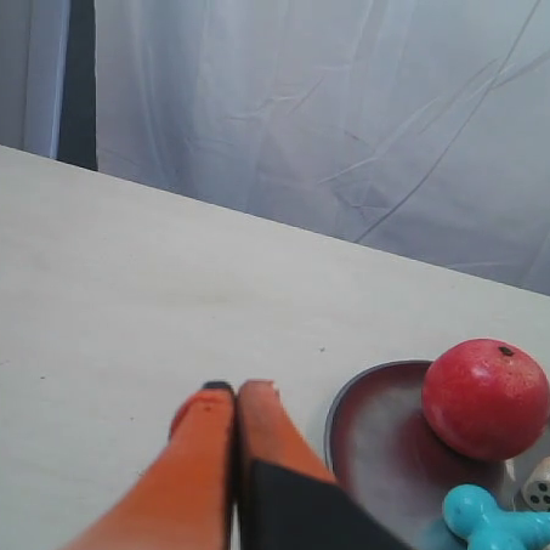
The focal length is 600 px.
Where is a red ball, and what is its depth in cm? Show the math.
Position in the image: (486, 391)
Edges: (486, 339), (486, 460)
Size in the image = 460 - 339 = 121 px
Actual size ≈ 8.2 cm
Distance from the camera = focal length × actual size / size in the image = 600 × 8.2 / 121 = 40.7 cm
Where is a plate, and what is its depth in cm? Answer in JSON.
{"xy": [386, 458], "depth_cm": 40.6}
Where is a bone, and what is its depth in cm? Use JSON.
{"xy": [503, 537], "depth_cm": 33.6}
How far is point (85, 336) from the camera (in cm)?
44.4
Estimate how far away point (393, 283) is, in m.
0.65
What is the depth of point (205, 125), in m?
0.84
